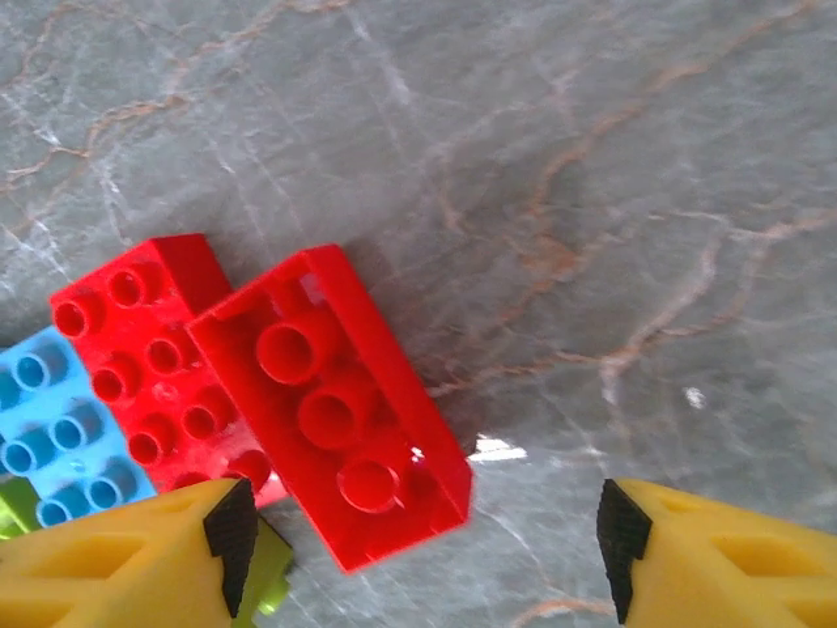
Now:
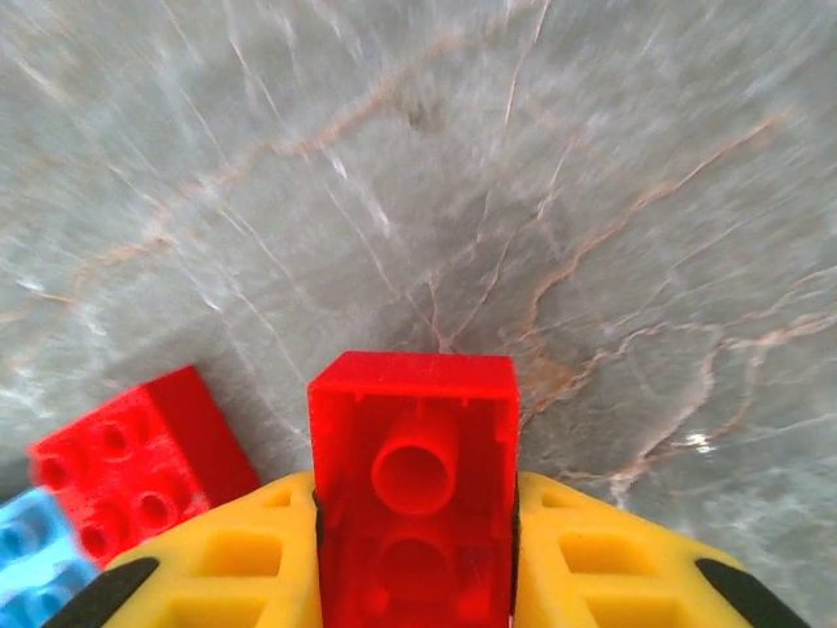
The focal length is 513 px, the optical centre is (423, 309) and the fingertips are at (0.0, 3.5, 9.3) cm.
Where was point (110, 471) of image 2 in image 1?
[123, 320]
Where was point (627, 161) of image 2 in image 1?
[653, 38]
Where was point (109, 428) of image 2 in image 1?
[123, 274]
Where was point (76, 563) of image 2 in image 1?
[91, 400]
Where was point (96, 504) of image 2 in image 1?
[109, 351]
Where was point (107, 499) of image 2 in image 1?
[120, 345]
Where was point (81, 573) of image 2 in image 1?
[97, 411]
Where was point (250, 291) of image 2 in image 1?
[264, 154]
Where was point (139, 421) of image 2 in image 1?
[150, 275]
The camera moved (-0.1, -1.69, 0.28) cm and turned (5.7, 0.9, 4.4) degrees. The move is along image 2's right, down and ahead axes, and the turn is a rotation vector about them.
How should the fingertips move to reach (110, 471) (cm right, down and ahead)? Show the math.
Same point in image 1: (123, 320)
Lens distortion: small
With the camera's turn undone = (123, 320) rotated by (-5.7, -0.9, -4.4) degrees = (113, 395)
Shift in y = 395 - 471 = -76 px
Pixels from centre = 395 - 309 = 86 px
Depth = (focal length × move down - pixels from centre × move ahead) / shift = (513 × (-1.69) - 86 × 0.28) / (-76) = (-866.97 - 24.08) / (-76) = -891.05 / (-76) = 11.7 cm
Right of the camera = (x - centre x) × depth / focal length = (110 - 423) × 11.7 / 513 = -7.1 cm
Down from the camera = (y - centre y) × depth / focal length = (471 - 309) × 11.7 / 513 = 3.7 cm
Offset = (right, down, depth) - fingertips = (-7.1, 3.7, 11.7) - (0.0, 3.5, 9.3) = (-7.1, 0.2, 2.4) cm
Would closing now pinch that exact spot? no
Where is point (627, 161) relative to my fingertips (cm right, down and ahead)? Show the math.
Same point in image 1: (653, 38)
Lens distortion: small
With the camera's turn undone = (653, 38) rotated by (-5.7, -0.9, -4.4) degrees = (615, 86)
Shift in y = 86 - 161 = -75 px
Pixels from centre = 86 - 309 = -223 px
Depth = (focal length × move down - pixels from centre × move ahead) / shift = (513 × (-1.69) - (-223) × 0.28) / (-75) = (-866.97 - (-62.44)) / (-75) = -804.53 / (-75) = 10.7 cm
Right of the camera = (x - centre x) × depth / focal length = (627 - 423) × 10.7 / 513 = 4.3 cm
Down from the camera = (y - centre y) × depth / focal length = (161 - 309) × 10.7 / 513 = -3.1 cm
Offset = (right, down, depth) - fingertips = (4.3, -3.1, 10.7) - (0.0, 3.5, 9.3) = (4.3, -6.6, 1.4) cm
Would closing now pinch that exact spot? no
